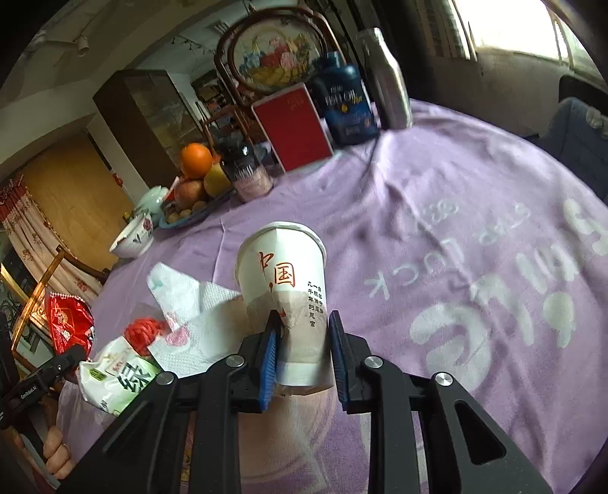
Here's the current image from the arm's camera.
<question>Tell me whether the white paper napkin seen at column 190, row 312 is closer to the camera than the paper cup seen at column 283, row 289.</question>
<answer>No</answer>
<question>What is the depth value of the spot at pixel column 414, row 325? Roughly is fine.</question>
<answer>Around 14 cm</answer>
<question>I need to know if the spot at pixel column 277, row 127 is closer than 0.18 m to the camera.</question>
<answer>No</answer>
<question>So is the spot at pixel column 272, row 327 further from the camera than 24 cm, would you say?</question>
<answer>No</answer>
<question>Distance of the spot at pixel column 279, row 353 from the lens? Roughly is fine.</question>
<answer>Around 10 cm</answer>
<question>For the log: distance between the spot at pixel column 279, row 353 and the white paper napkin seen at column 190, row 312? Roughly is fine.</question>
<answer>Around 10 cm</answer>
